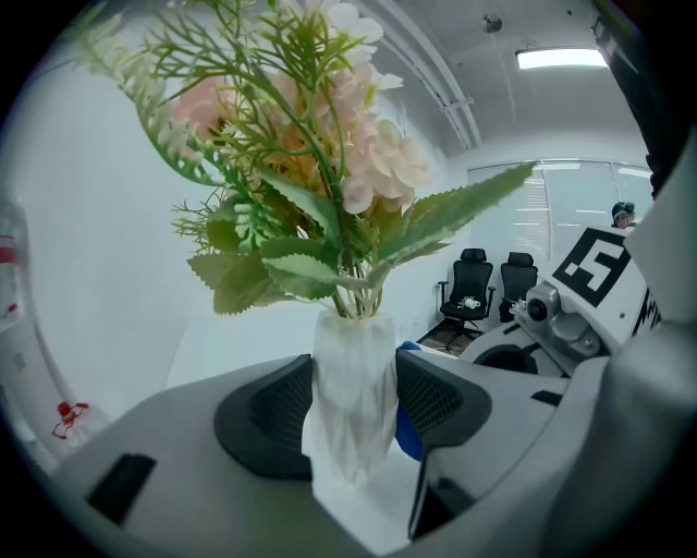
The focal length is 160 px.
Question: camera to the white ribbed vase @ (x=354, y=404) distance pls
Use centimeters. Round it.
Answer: 8 cm

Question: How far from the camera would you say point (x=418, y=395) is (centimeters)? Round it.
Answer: 7 cm

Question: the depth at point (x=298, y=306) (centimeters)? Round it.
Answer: 80 cm

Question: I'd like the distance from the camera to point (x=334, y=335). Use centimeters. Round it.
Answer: 9 cm

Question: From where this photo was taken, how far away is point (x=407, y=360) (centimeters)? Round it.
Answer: 8 cm

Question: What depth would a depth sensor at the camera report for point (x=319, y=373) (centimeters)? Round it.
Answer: 9 cm

